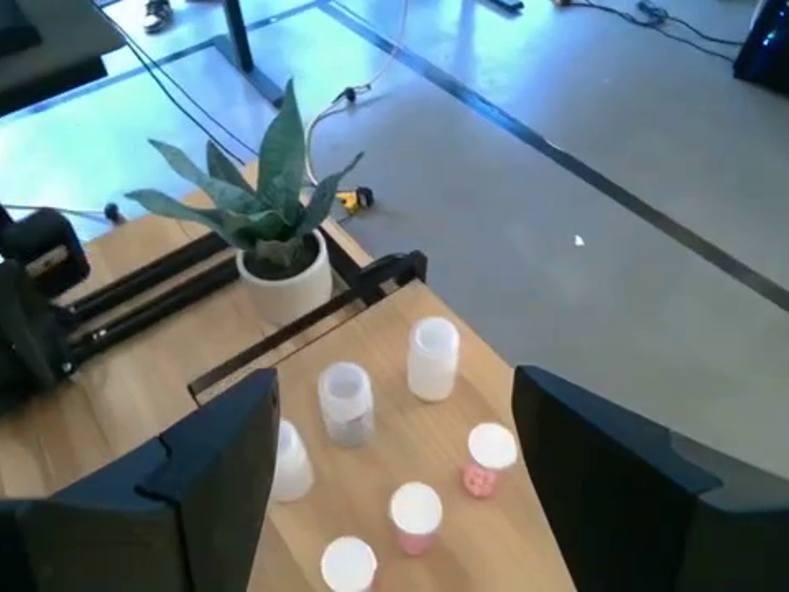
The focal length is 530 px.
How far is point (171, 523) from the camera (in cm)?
5.7
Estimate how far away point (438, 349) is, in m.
0.338
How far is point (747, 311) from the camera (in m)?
1.564
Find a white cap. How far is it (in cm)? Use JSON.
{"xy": [349, 558], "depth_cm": 26.2}
